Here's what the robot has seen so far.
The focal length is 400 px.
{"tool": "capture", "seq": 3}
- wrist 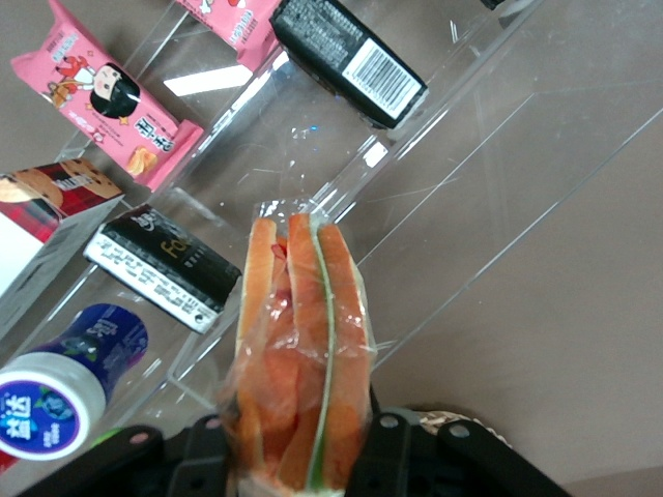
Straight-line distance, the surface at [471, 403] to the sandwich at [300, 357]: 33.7 cm.
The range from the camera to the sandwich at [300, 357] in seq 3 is 12.7 cm.
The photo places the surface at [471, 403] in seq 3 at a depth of 40.4 cm.
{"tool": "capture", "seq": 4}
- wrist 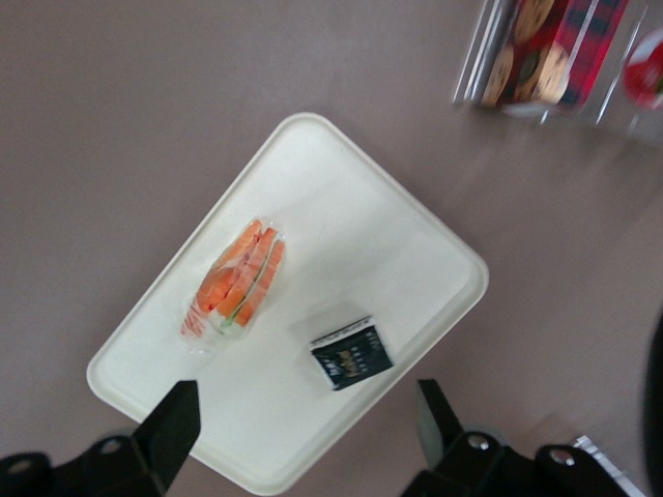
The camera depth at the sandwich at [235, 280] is 32.5 cm.
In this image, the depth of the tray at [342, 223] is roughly 39.7 cm.
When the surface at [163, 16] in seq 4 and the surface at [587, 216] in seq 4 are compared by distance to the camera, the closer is the surface at [163, 16] in seq 4.
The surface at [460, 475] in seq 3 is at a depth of 9.4 cm.
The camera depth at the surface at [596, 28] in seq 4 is 25.8 cm.
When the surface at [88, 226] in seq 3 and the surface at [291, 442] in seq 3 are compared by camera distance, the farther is the surface at [88, 226] in seq 3.
